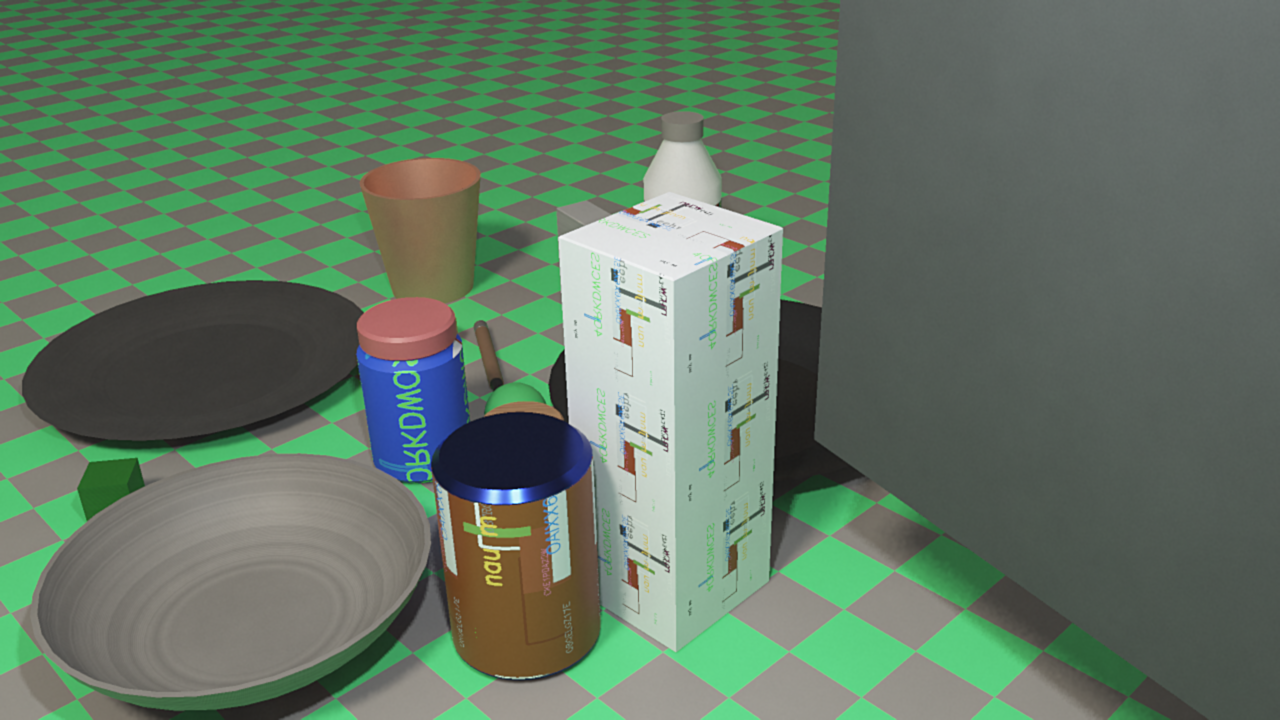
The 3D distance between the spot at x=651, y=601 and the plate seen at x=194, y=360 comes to 434 millimetres.
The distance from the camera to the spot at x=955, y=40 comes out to 411 millimetres.
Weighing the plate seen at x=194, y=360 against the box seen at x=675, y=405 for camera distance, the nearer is the box.
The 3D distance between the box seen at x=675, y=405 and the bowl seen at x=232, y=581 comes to 277 millimetres.
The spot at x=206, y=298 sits 922 millimetres from the camera.
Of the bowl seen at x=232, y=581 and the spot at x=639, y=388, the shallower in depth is the spot at x=639, y=388.
